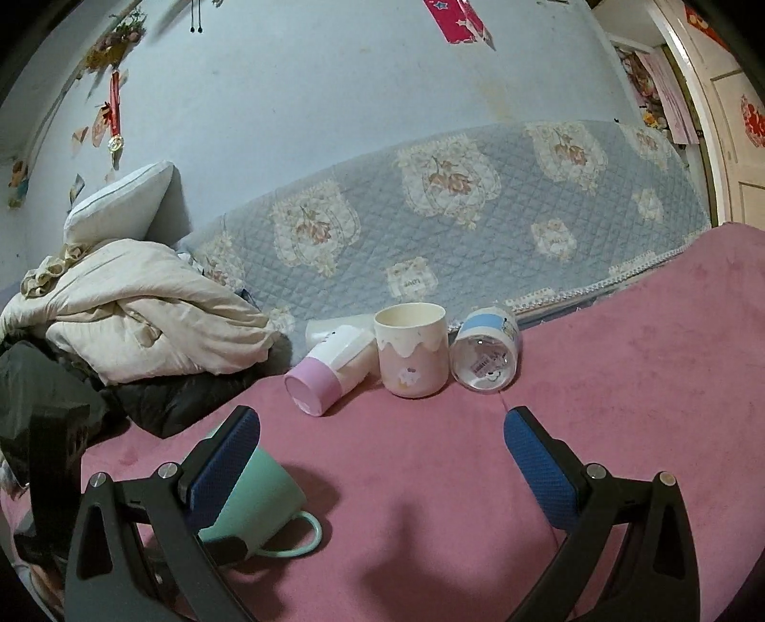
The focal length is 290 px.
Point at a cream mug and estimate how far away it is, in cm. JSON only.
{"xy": [410, 331], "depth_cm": 29.9}
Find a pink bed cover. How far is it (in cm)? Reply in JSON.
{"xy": [397, 508], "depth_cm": 19.2}
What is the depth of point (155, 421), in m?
0.340
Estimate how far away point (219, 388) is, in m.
0.415
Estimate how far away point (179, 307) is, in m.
0.397
